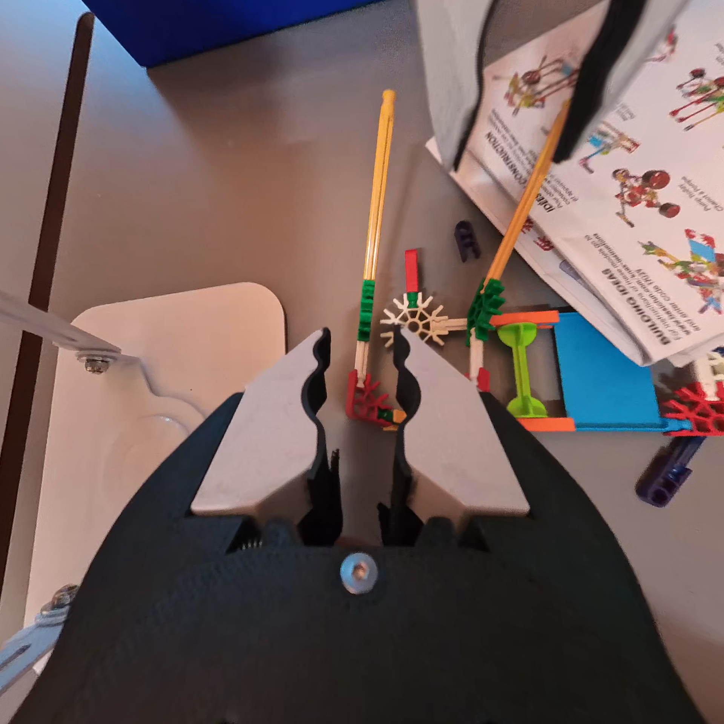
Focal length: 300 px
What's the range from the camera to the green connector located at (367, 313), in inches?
I'd estimate 6.2 in.
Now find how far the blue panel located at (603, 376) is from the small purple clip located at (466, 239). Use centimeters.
The distance is about 10.5 cm.
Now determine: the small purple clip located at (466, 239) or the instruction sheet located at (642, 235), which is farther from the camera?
The small purple clip, it's more distant.
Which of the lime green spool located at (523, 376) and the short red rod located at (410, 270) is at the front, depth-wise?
The lime green spool, it seems.
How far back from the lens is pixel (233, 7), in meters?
Roughly 0.226 m from the viewpoint.
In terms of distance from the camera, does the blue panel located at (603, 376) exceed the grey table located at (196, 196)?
nope
